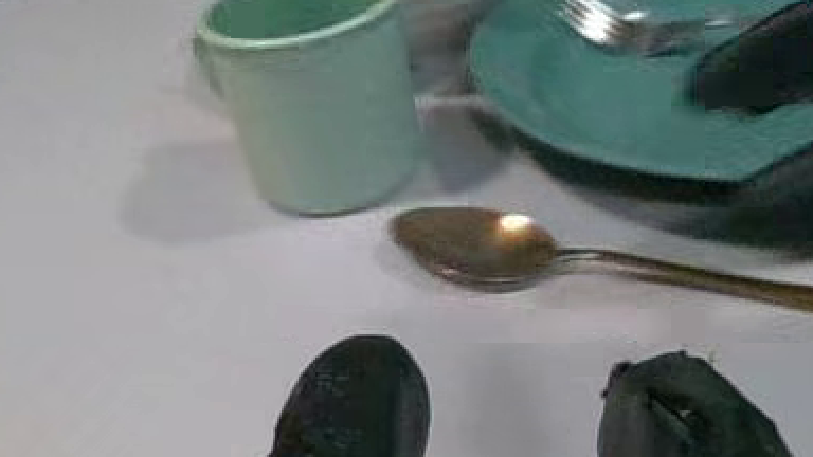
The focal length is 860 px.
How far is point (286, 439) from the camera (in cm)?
8.1
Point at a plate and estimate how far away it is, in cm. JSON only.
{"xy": [610, 108], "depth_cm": 38.1}
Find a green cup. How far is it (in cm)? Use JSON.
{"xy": [299, 49], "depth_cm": 30.6}
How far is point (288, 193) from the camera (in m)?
0.355
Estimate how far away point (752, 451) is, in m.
0.075
